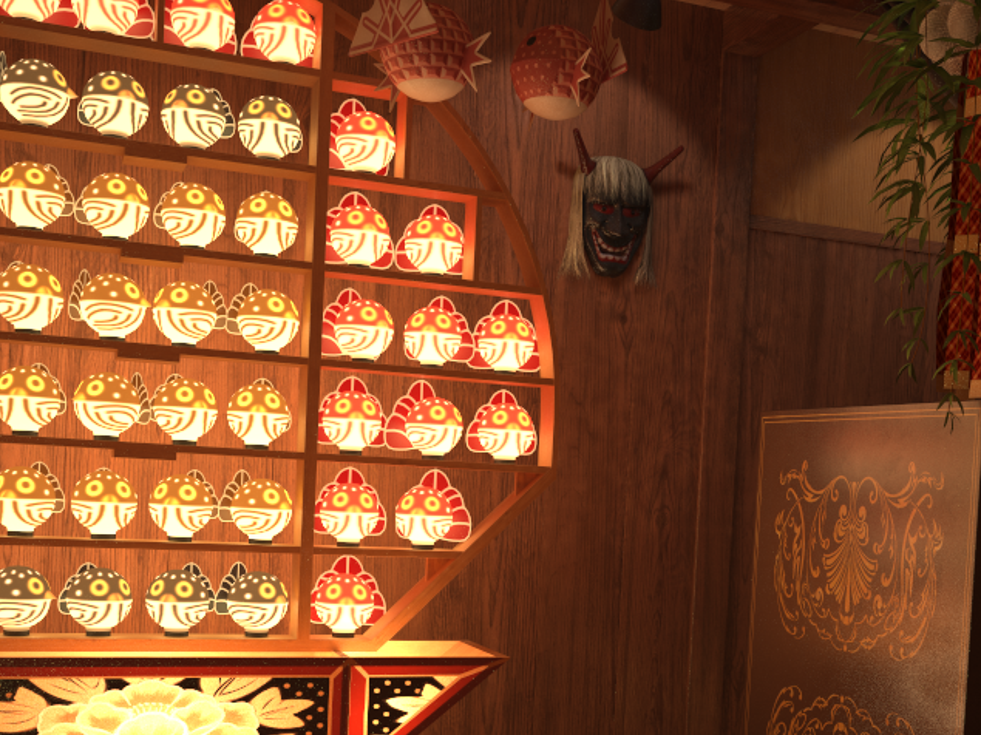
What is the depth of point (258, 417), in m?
3.114
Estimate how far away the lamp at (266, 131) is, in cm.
315.1
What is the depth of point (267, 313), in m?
3.112
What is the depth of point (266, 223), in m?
3.092
